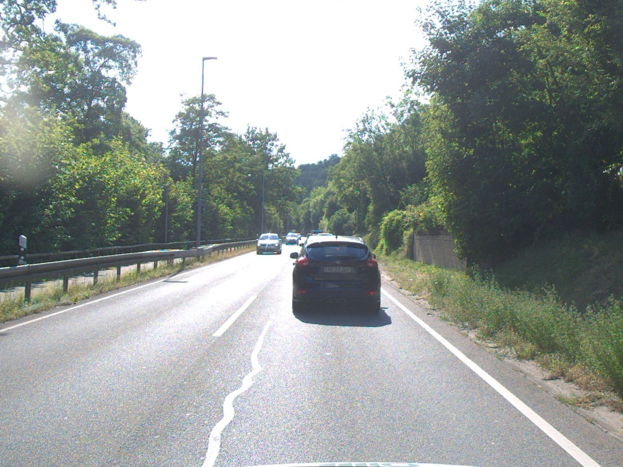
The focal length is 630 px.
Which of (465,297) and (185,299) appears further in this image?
(185,299)

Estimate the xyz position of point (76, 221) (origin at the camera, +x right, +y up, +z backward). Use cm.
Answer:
(-895, 43, -2434)

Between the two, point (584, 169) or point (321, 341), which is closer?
point (321, 341)

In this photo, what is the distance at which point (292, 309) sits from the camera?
12.8 m

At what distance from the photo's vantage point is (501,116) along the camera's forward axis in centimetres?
1630

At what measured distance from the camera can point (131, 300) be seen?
14221 millimetres

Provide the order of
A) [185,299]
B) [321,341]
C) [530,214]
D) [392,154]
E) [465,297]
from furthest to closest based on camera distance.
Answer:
[392,154], [530,214], [185,299], [465,297], [321,341]

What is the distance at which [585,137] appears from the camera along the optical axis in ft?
48.3

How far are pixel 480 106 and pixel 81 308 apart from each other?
10632mm

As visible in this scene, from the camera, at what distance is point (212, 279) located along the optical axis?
67.1ft

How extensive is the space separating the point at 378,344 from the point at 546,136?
10.8 m

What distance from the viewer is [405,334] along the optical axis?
32.2 feet

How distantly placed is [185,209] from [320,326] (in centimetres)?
3416

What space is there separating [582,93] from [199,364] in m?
8.74

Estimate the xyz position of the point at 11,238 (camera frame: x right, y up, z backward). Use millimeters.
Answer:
(-9023, -135, -19297)

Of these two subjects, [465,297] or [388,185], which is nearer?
[465,297]

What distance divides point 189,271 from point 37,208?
6.52 metres

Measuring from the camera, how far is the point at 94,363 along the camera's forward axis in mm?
7352

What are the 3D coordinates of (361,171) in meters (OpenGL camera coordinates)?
(4.46, 5.35, -56.39)

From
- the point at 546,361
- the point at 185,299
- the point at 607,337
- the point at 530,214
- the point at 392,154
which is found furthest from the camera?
the point at 392,154

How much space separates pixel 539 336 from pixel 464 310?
3561mm

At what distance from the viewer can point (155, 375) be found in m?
6.93

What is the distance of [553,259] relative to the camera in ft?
46.9
